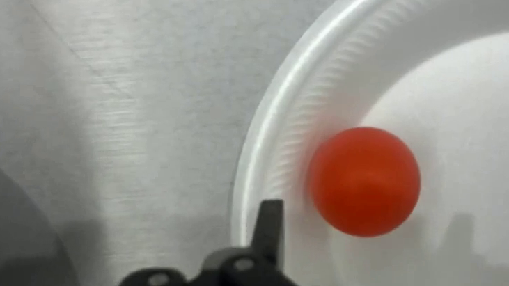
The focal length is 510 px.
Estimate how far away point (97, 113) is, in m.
0.207
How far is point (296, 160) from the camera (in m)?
0.187
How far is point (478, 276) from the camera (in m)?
0.212
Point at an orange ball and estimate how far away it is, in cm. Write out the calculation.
Location: (363, 183)
Edges: (336, 134), (393, 228)
Apparent span = sqrt((393 - 336)^2 + (228 - 134)^2) = 110 px
Real span ≈ 3.8 cm
Depth = focal length * real span / apparent span = 510 * 3.8 / 110 = 17.6 cm
